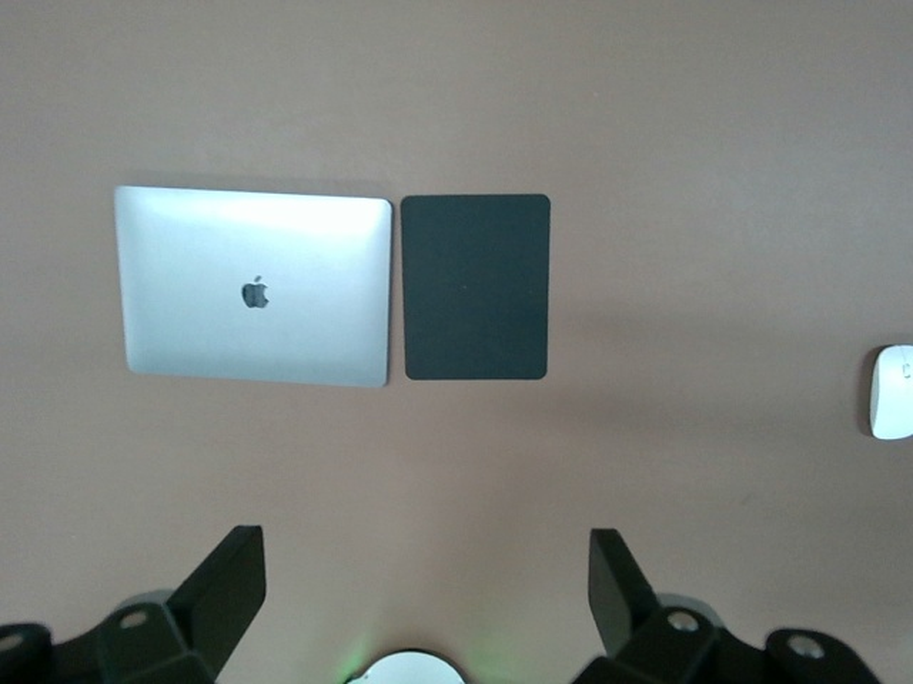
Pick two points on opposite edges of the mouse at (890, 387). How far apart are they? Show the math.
Actual size ~ 11.0 cm
Edges: (890, 345), (890, 439)
Size in pixels = 439 - 345 = 94 px
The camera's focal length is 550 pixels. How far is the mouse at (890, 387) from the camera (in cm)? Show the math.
Distance from the camera = focal length * actual size / size in pixels = 550 * 11.0 / 94 = 64.4 cm
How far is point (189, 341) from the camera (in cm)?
63.6
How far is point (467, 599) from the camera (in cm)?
70.6
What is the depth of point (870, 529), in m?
0.68
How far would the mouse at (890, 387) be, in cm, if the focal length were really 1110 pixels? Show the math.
Distance from the camera = focal length * actual size / size in pixels = 1110 * 11.0 / 94 = 129.9 cm
